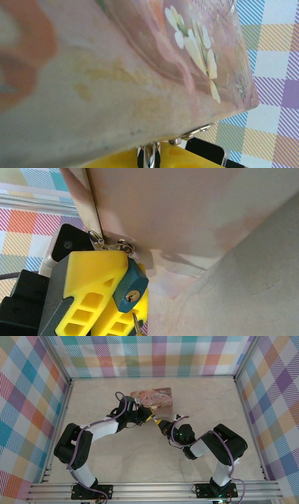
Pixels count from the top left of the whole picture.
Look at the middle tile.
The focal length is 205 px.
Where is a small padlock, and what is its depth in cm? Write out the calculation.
Pixel: (130, 283)
Edges: (121, 311), (139, 268)
Apparent size = sqrt((139 - 121)^2 + (311 - 268)^2) = 47 px
Actual size ≈ 2.7 cm
Depth = focal length * actual size / apparent size = 205 * 2.7 / 47 = 11.8 cm
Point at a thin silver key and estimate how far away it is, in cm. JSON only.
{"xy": [136, 322], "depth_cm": 13.1}
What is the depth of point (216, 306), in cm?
25.4
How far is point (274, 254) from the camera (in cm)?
17.0
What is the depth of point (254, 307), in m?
0.188
